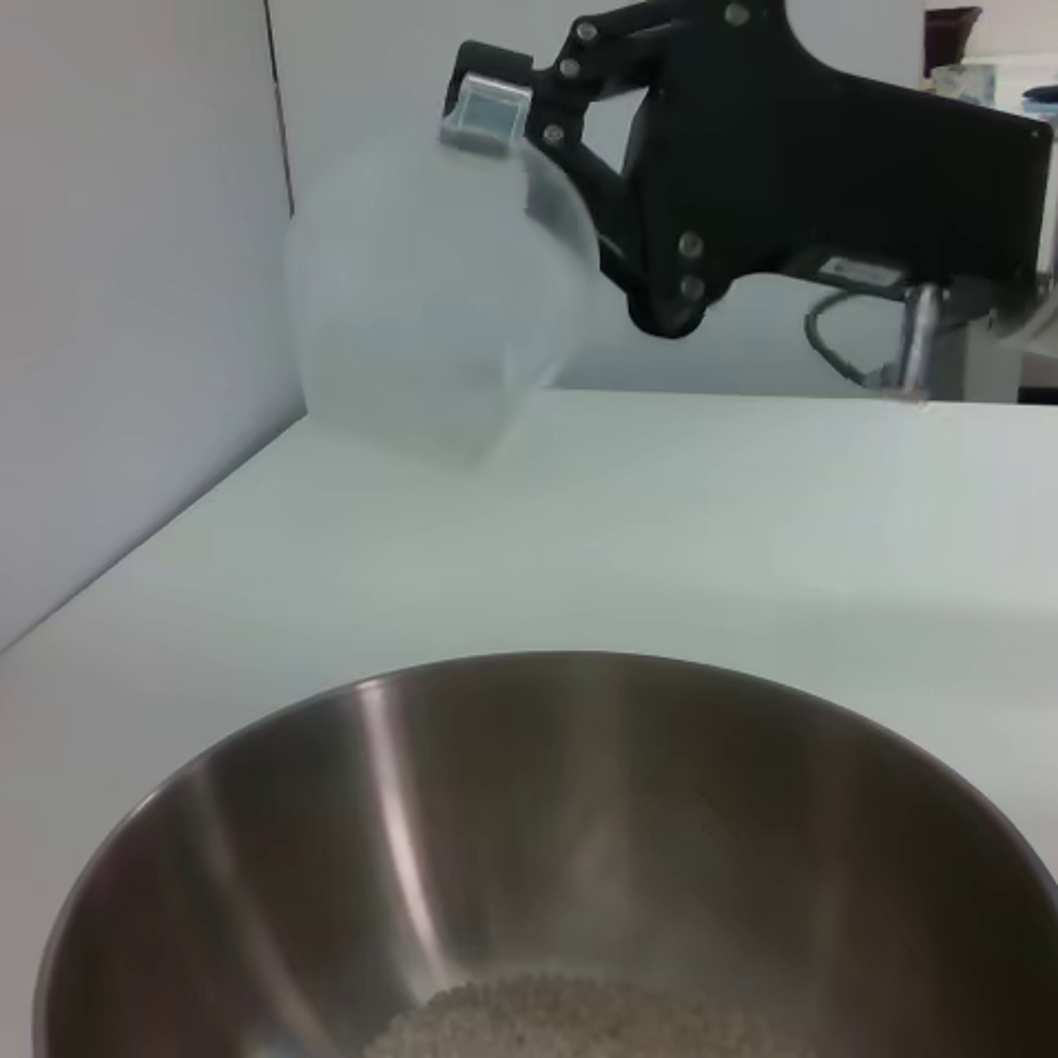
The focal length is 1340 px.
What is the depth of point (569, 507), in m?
0.710
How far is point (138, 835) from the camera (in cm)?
34.2
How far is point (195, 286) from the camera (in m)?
0.772
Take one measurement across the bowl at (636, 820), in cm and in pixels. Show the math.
Actual span ≈ 21.8 cm
Edge pixels: (96, 855), (1034, 855)
Span in pixels = 1034 - 96 = 938 px
